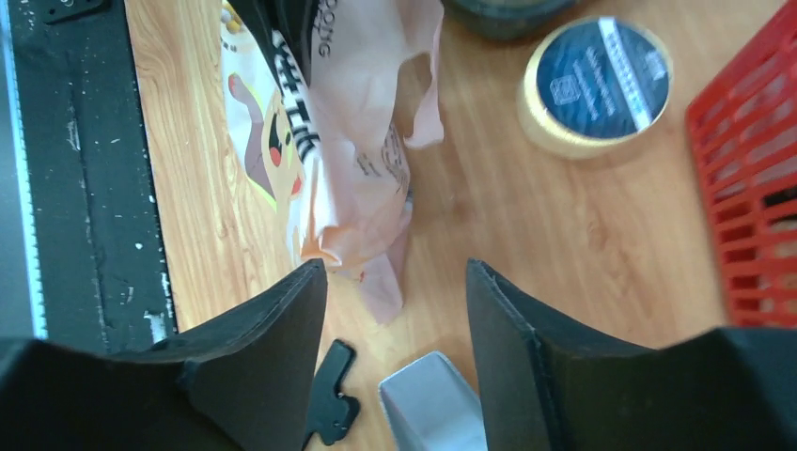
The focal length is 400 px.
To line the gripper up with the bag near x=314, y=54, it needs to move 0.04 m left.
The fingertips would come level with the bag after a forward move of 0.13 m.
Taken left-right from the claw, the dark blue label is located 0.16 m right.
